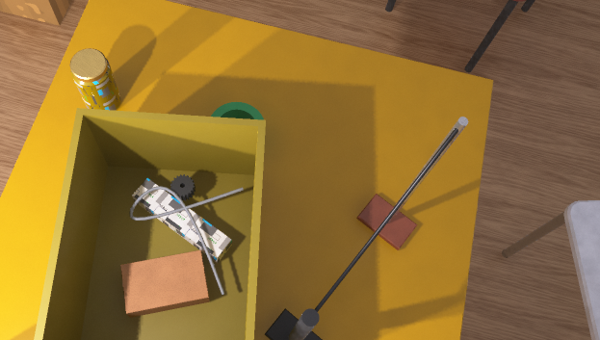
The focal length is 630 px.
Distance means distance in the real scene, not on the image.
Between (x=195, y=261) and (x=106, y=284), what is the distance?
0.549ft

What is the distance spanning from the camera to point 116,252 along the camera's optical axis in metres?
1.126

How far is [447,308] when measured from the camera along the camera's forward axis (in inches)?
45.34

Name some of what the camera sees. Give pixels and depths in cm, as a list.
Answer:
- jar (94, 80): 110.1 cm
- box (164, 283): 106.9 cm

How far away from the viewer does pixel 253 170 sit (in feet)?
3.889

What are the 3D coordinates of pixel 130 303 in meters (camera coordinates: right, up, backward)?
(-0.283, -0.223, -1.051)

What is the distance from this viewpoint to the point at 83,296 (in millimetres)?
1063

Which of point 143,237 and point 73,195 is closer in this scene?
point 73,195

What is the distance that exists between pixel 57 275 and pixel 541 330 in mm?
1630

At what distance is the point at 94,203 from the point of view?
1.100m

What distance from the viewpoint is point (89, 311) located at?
3.558 ft

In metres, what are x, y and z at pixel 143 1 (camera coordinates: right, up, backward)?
(-0.333, 0.359, -1.329)

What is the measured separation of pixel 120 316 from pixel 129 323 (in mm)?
19

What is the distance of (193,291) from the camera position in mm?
1069

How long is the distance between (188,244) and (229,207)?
0.102 metres

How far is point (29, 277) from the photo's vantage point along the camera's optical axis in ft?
3.601
